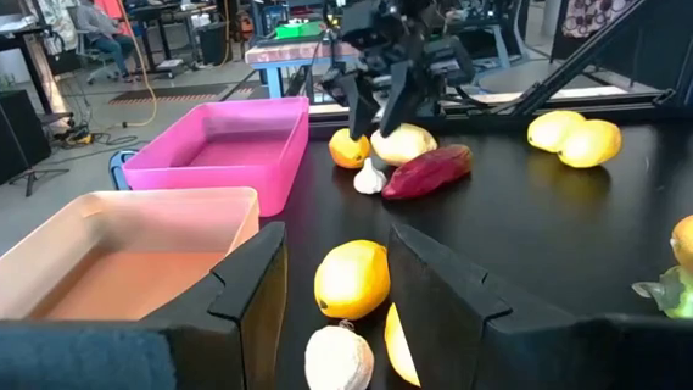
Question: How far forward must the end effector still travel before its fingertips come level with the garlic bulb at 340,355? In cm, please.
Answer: 8.6 centimetres.

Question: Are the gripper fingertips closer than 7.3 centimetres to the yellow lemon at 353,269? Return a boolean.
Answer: False

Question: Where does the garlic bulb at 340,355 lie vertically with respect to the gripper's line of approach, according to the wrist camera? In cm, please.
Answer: 12.6 centimetres down.

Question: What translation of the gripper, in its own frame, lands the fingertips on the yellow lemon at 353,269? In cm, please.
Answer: 2.4 centimetres right; 10.6 centimetres down; 14.5 centimetres forward.

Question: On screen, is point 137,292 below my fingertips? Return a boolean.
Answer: True.

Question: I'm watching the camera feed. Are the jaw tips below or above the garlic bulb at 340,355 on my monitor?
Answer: Above.

